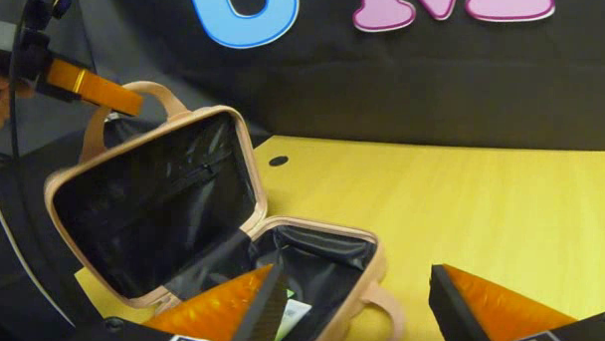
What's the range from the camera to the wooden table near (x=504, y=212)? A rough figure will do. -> 462 mm
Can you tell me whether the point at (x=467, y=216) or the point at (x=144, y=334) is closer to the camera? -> the point at (x=144, y=334)
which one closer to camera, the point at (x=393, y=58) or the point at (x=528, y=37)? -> the point at (x=528, y=37)
